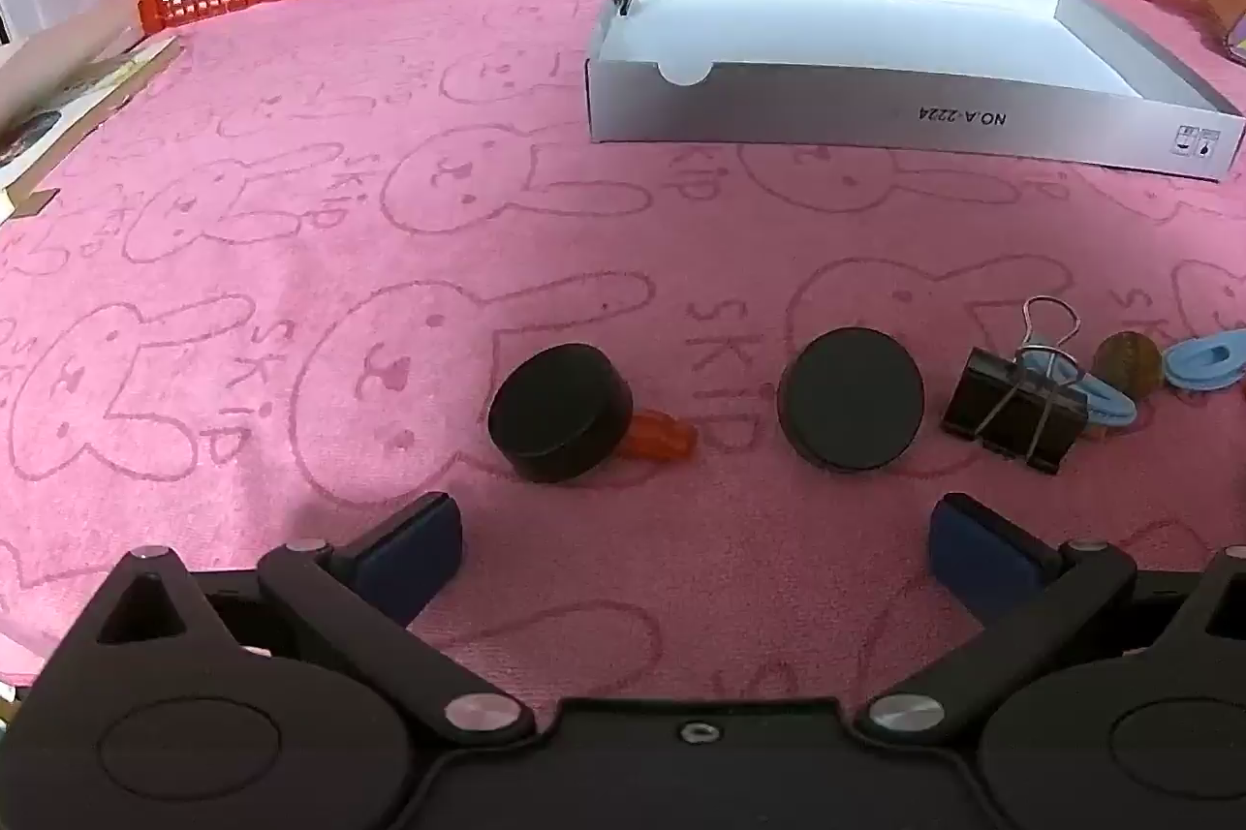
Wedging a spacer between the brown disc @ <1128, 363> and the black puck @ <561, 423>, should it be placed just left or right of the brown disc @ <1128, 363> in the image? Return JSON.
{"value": "left"}
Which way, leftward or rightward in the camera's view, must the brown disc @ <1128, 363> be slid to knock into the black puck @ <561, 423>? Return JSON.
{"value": "leftward"}
